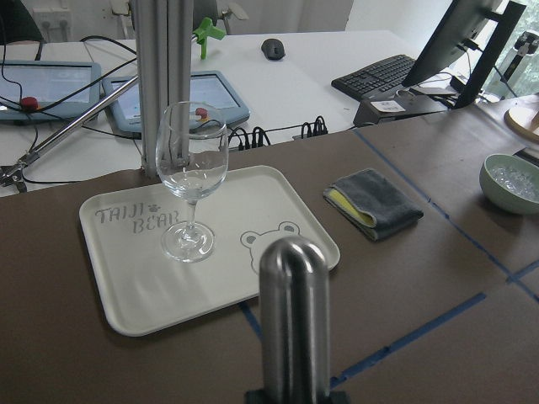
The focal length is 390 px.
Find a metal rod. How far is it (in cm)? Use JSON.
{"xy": [295, 289], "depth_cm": 11.9}
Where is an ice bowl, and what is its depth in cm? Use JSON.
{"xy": [508, 178], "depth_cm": 70.9}
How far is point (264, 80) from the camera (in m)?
1.12
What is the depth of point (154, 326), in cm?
41.5
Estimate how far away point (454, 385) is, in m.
0.44
